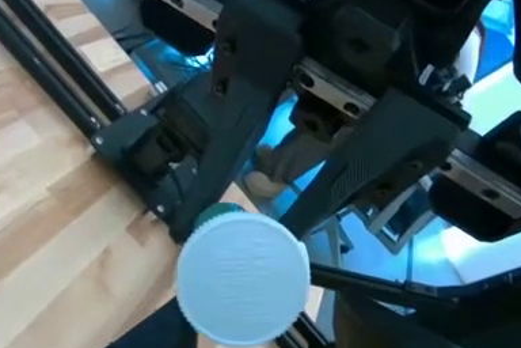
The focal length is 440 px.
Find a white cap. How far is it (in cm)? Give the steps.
Location: (243, 279)
Endpoints: (182, 246), (301, 311)
Size in pixels = √((301 - 182)² + (311 - 246)²) = 136 px
Actual size ≈ 2.6 cm
Depth = focal length · actual size / size in pixels = 440 · 2.6 / 136 = 8.4 cm
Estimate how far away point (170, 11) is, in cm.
18.2
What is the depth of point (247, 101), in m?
0.148
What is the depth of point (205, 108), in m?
0.464
